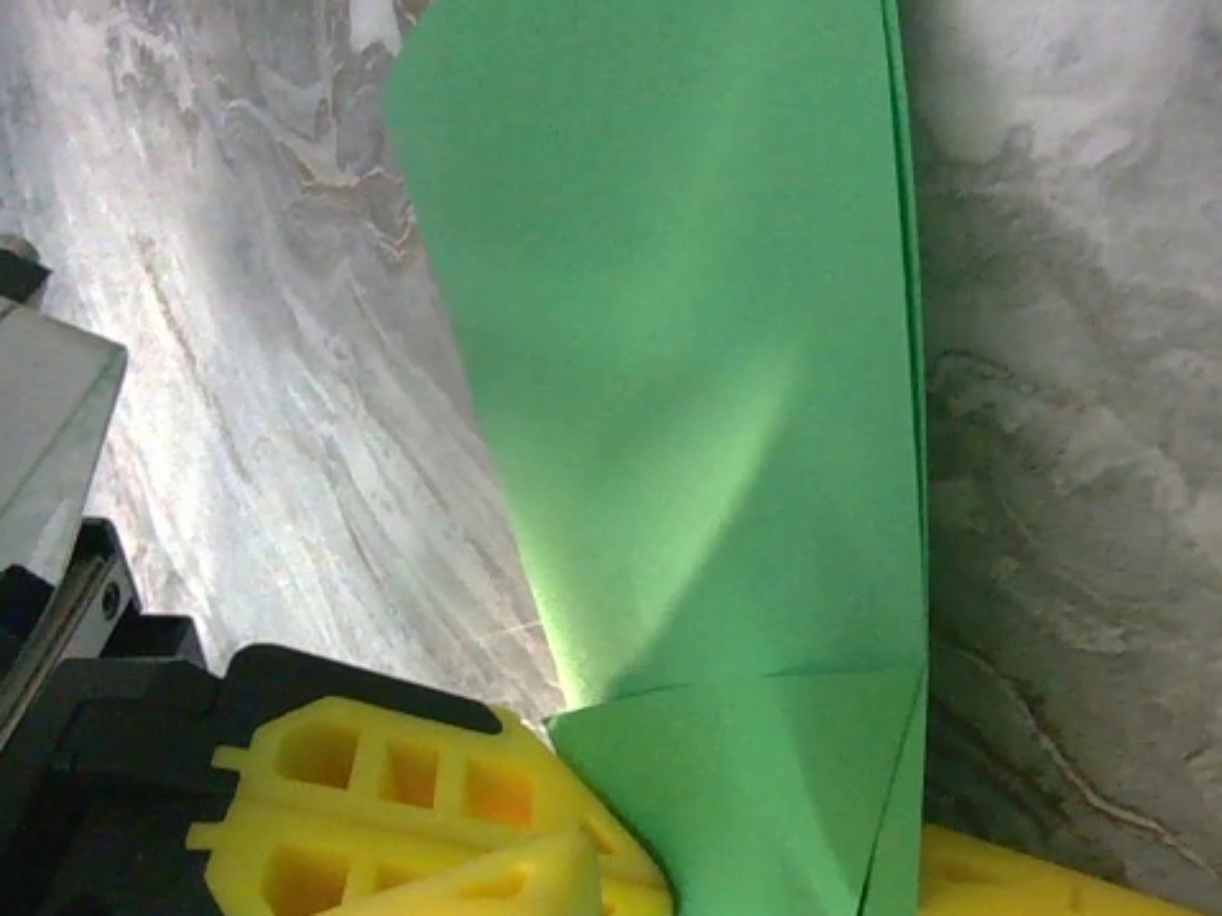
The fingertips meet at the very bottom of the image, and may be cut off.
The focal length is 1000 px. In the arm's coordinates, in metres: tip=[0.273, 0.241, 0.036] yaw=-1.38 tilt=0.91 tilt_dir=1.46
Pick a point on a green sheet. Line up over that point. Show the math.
Green sheet: pixel (649, 113)
Going straight down, the gripper lands at: (857, 812)
Gap right in the picture ≈ -0.031 m
Gap up in the picture ≈ 0.073 m
Picture right, in the arm's axes = (cos(yaw), sin(yaw)) = (cos(-1.38), sin(-1.38)) = (0.190, -0.982)
Picture up, in the arm's axes = (-sin(yaw), cos(yaw)) = (0.982, 0.190)
Move = gap right × picture right + gap up × picture up = -0.031 × (0.190, -0.982) + 0.073 × (0.982, 0.190) = (0.066, 0.044) m
New position = tip + move = (0.273, 0.241) + (0.066, 0.044) = (0.339, 0.285) m
Distance to move = √(0.066² + 0.044²) = 0.079 m
Already lined up (within 0.02 m)? 0.079 ≥ 0.02, so no
